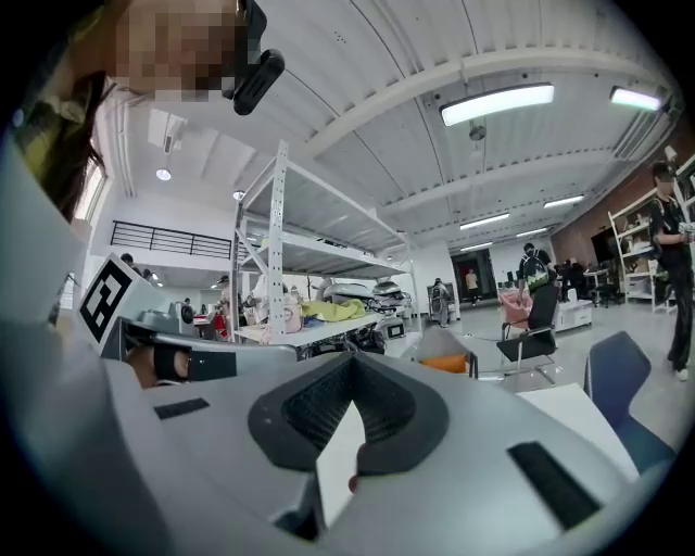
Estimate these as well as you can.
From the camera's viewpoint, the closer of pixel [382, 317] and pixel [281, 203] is pixel [281, 203].
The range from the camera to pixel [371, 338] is 153 centimetres.
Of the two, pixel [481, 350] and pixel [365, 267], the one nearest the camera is pixel [365, 267].
